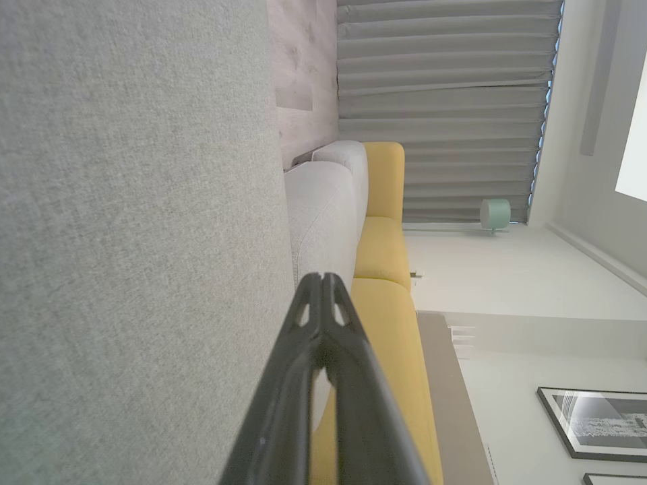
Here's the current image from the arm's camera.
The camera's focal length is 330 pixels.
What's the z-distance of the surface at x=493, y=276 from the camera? 2437 mm.
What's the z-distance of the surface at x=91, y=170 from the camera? 122 mm.
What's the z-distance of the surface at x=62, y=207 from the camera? 111 mm.
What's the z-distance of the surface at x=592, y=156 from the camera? 2904 mm.
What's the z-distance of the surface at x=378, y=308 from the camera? 1498 mm.
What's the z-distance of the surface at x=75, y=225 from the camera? 115 mm.
